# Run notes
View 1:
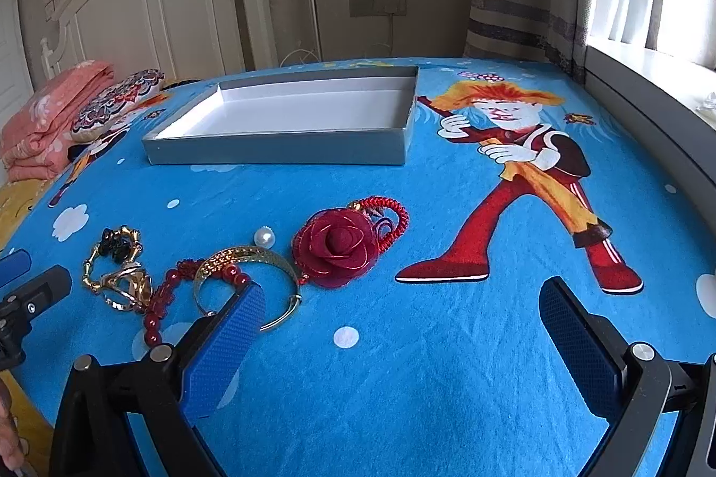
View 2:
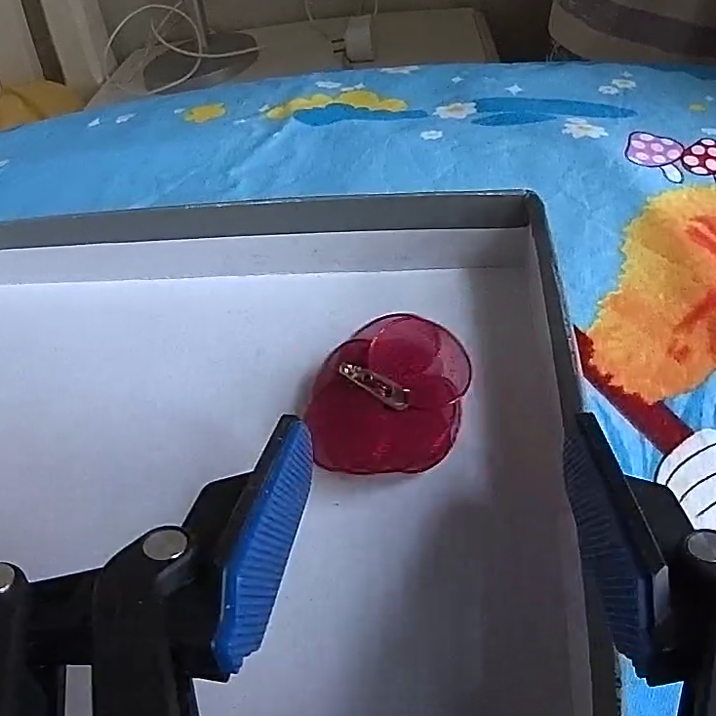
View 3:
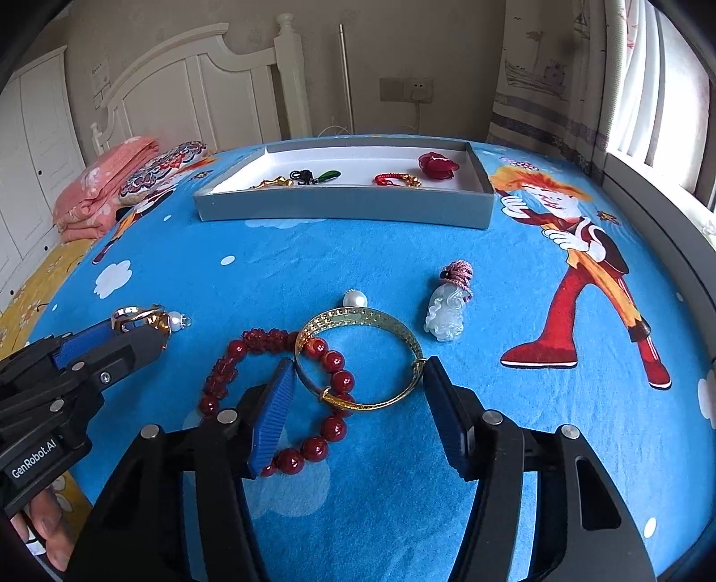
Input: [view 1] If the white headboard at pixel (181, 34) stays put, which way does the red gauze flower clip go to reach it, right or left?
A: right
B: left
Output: B
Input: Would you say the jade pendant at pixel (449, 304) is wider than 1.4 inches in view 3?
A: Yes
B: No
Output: B
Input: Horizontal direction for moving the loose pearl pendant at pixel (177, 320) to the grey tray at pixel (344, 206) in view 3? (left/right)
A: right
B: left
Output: A
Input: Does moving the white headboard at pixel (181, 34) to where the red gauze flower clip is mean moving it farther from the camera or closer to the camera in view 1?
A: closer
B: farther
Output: A
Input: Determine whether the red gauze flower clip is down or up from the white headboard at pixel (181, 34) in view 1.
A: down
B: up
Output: A
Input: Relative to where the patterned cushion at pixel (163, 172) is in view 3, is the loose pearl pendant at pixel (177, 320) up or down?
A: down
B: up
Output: A
